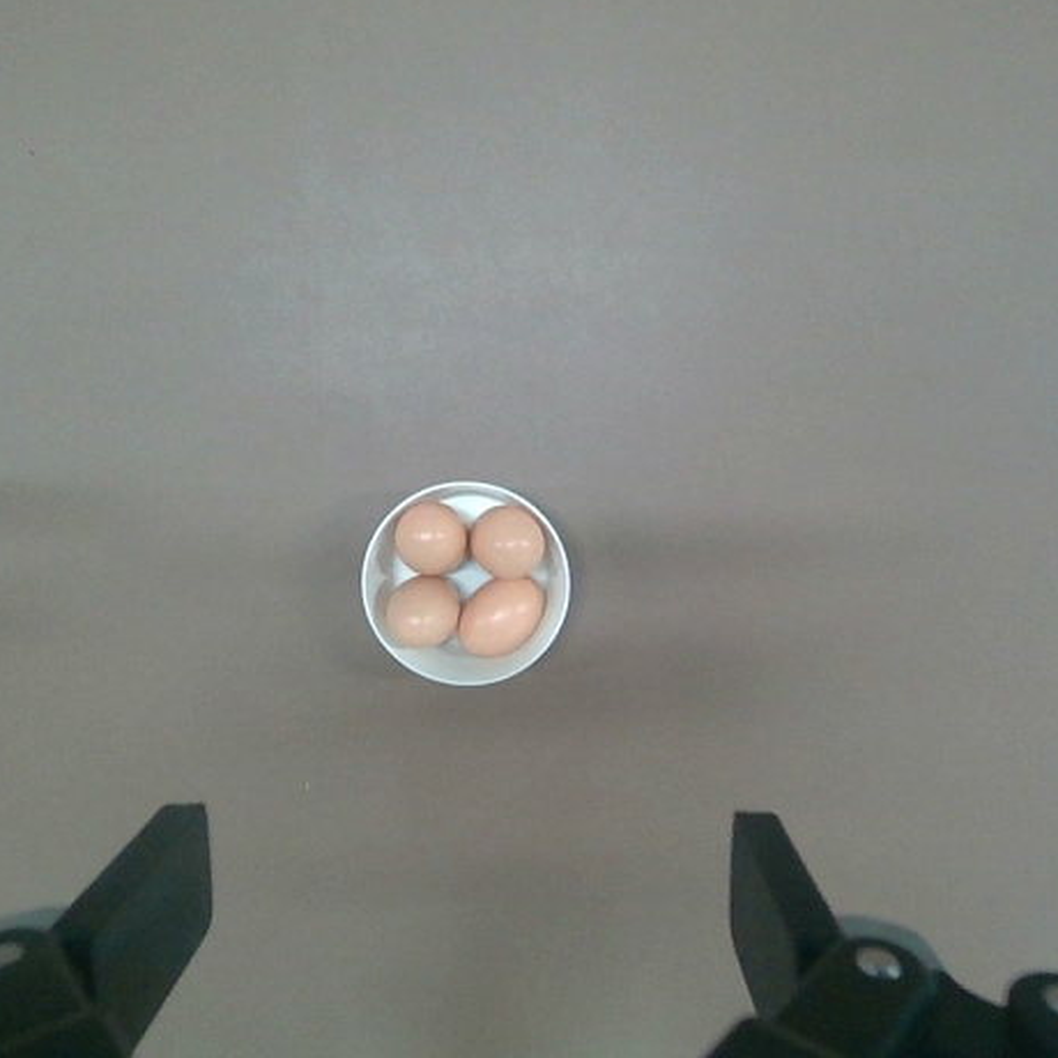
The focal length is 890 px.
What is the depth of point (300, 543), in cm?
54.9
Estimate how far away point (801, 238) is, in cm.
53.1
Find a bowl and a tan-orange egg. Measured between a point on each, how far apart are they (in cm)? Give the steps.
Bowl: pixel (447, 665), depth ~ 52.0 cm
Tan-orange egg: pixel (431, 530), depth ~ 49.9 cm
Gap across the image ~ 8.0 cm
Depth gap = 52.0 - 49.9 = 2.1 cm
Straight-line distance = sqrt(gap across the image**2 + depth gap**2) = sqrt(8.0**2 + 2.1**2) = 8.3 cm
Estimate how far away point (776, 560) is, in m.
0.556
